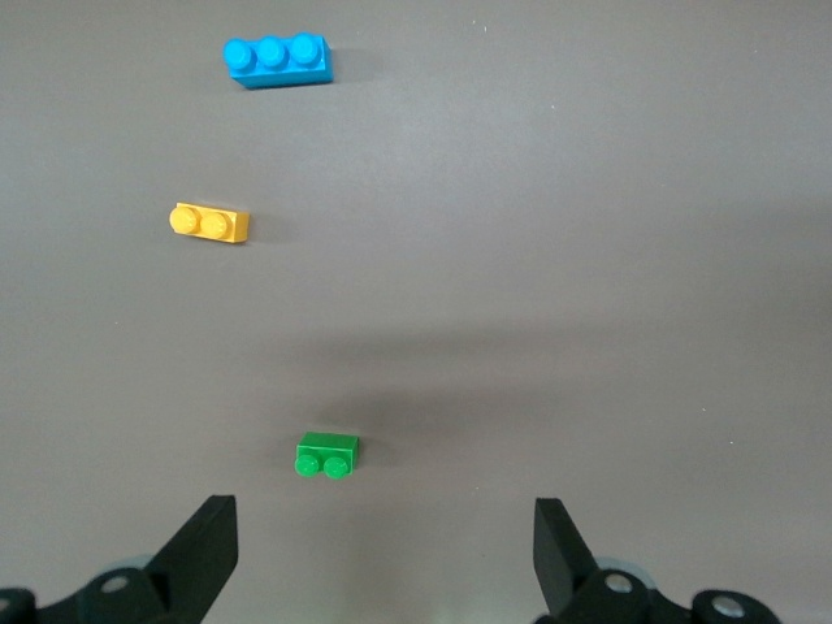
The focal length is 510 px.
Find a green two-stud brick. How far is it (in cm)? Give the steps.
Pixel: (326, 455)
Endpoints: (295, 452), (357, 458)
Span in pixels = sqrt((357 - 295)**2 + (458 - 452)**2) = 62 px
True span ~ 6.9 cm
Depth = focal length * true span / span in pixels = 510 * 6.9 / 62 = 56.8 cm
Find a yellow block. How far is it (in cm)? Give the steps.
Pixel: (209, 225)
Endpoints: (169, 217), (248, 229)
Span in pixels = sqrt((248 - 169)**2 + (229 - 217)**2) = 80 px
True span ~ 7.8 cm
Depth = focal length * true span / span in pixels = 510 * 7.8 / 80 = 49.7 cm
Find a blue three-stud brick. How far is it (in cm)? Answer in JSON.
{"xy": [276, 61], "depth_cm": 47.0}
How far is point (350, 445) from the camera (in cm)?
56.9
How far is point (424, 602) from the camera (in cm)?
63.2
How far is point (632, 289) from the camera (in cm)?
55.2
